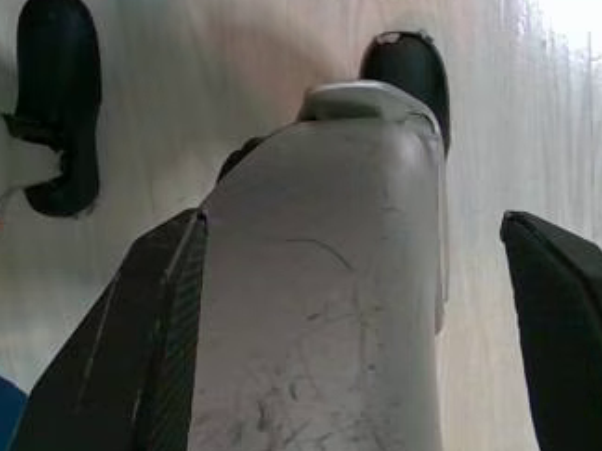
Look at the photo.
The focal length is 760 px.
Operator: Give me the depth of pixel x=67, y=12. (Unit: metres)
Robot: About 0.586 m
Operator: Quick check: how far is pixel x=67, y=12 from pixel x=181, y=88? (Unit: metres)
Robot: About 0.110 m
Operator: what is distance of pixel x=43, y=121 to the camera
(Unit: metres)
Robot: About 0.594 m
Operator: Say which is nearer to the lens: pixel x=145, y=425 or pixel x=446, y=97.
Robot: Pixel x=145, y=425
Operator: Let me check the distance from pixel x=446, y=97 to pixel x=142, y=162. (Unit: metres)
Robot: About 0.265 m
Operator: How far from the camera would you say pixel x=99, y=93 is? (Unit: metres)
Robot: About 0.622 m
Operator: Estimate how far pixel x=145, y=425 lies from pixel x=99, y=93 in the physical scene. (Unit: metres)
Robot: About 0.585 m
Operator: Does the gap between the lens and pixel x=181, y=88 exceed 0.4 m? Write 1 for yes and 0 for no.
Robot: 1
